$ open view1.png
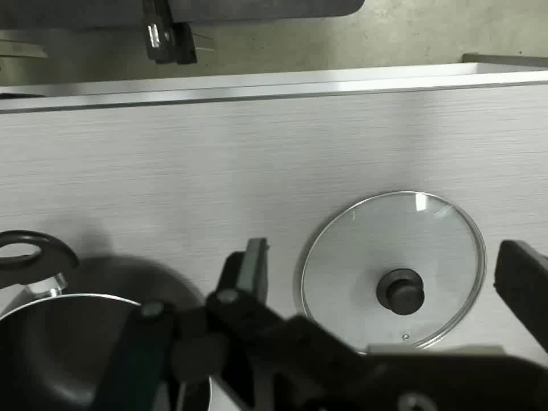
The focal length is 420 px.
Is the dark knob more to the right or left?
Right.
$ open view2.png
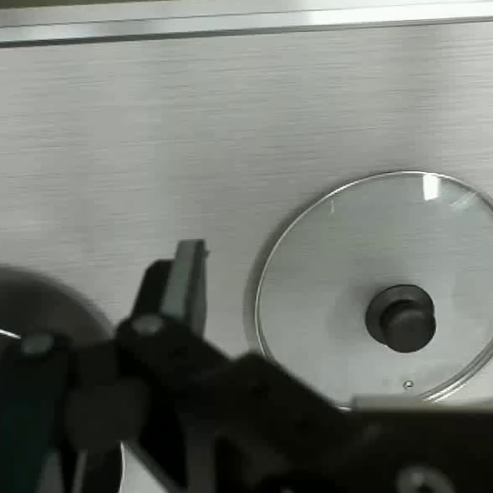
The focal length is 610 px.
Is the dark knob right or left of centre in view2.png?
Right.
